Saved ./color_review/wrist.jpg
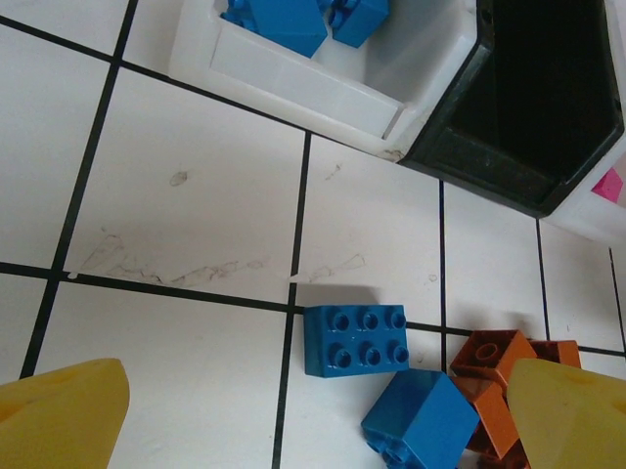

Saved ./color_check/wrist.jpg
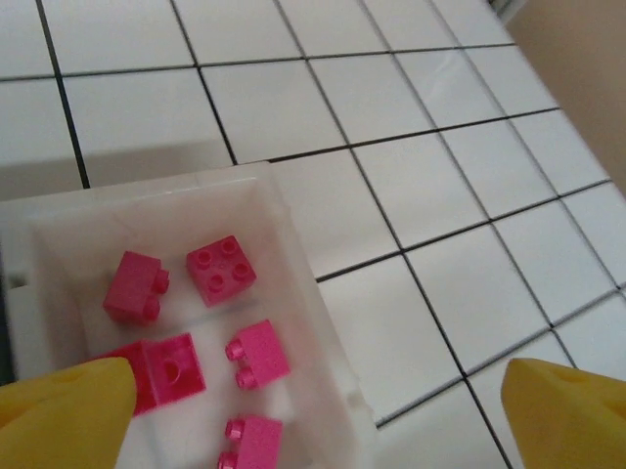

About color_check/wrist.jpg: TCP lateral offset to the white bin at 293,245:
Left: 1.0 cm
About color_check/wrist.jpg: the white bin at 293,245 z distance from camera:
18.9 cm
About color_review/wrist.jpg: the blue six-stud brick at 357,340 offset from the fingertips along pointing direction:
7.0 cm
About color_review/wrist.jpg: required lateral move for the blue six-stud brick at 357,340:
Right
